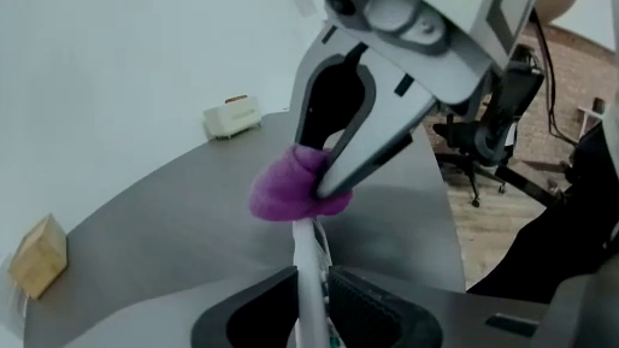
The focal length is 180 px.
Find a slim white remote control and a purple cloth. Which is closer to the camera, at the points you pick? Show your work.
Slim white remote control: at (310, 290), depth ~ 8.2 cm
Purple cloth: at (289, 187), depth ~ 11.7 cm
Depths: 8.2 < 11.7
Closer: slim white remote control
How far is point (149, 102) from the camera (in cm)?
47.1
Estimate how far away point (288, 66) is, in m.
1.13
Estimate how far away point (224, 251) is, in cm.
18.7
